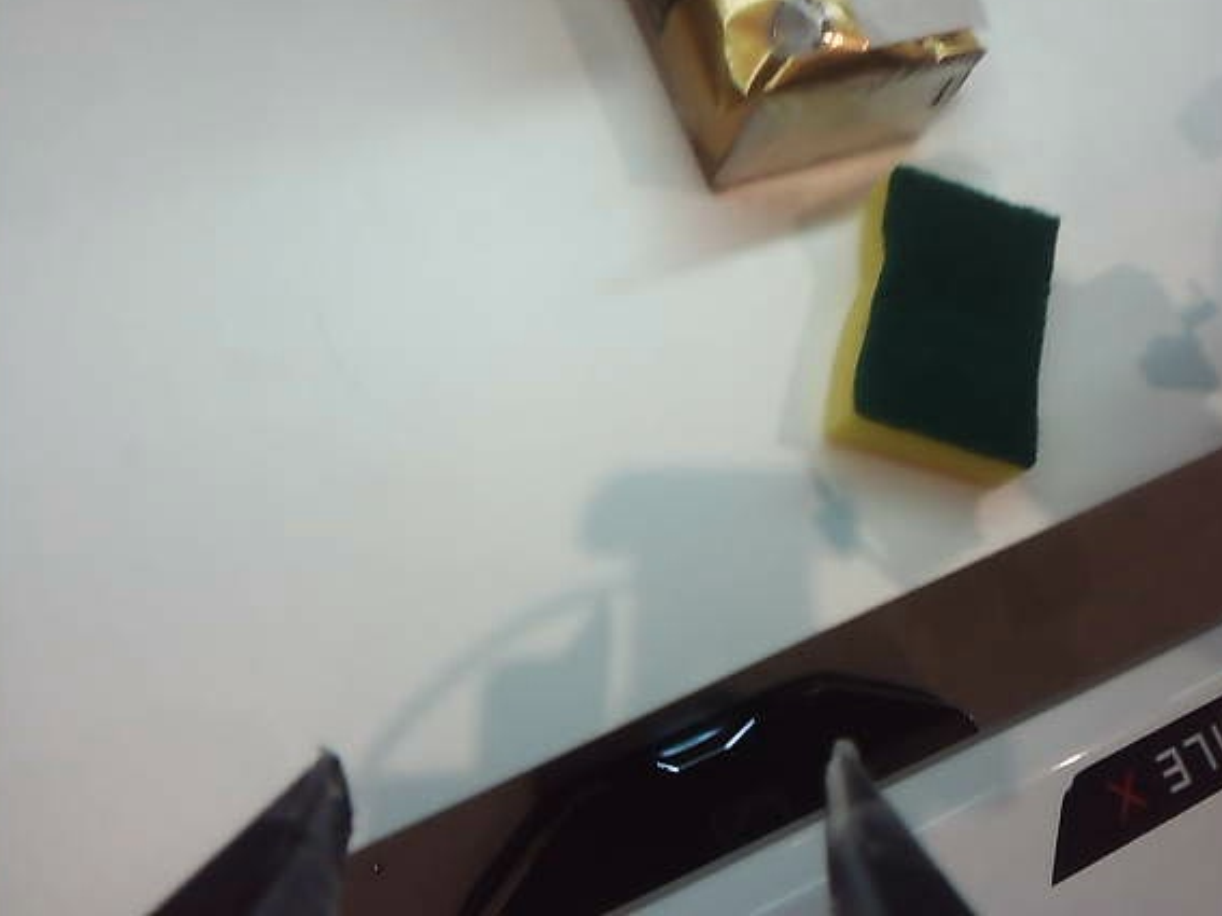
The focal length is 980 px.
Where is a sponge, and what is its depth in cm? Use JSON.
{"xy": [938, 356], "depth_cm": 34.7}
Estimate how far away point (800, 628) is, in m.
0.334
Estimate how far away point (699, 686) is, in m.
0.321
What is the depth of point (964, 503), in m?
0.362
